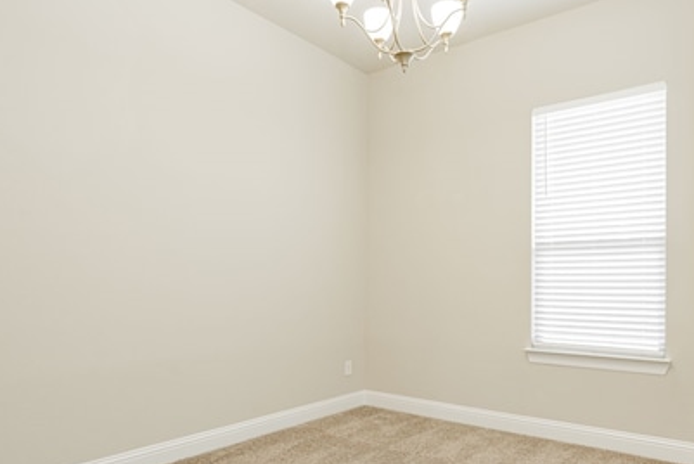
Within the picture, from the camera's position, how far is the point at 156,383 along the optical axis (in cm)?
299

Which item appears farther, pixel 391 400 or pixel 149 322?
pixel 391 400

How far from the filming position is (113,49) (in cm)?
298

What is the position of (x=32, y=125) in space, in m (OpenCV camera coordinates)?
(-1.46, -0.48, 2.65)

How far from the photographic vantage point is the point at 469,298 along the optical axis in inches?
147

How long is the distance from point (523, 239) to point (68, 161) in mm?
2734

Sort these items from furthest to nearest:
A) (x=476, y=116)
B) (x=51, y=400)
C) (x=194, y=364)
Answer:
1. (x=476, y=116)
2. (x=194, y=364)
3. (x=51, y=400)

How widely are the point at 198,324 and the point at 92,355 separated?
2.03ft

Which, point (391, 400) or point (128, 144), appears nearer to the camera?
point (128, 144)

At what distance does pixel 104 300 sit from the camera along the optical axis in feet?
9.24

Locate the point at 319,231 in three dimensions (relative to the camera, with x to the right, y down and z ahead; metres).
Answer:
(-0.20, 0.01, 4.05)

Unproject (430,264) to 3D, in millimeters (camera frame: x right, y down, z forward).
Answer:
(673, 264, 3975)

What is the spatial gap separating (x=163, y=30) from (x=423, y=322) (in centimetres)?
262

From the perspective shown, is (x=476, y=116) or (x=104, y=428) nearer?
(x=104, y=428)

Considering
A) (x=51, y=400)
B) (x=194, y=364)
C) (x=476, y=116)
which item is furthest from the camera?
(x=476, y=116)

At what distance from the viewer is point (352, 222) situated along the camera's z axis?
433cm

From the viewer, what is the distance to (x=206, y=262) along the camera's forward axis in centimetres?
329

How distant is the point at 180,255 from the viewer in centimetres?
317

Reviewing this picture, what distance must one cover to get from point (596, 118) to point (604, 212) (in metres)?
0.61

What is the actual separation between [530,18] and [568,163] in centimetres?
104

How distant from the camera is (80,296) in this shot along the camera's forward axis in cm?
273

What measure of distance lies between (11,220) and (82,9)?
114cm

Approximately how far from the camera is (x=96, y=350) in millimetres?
2759
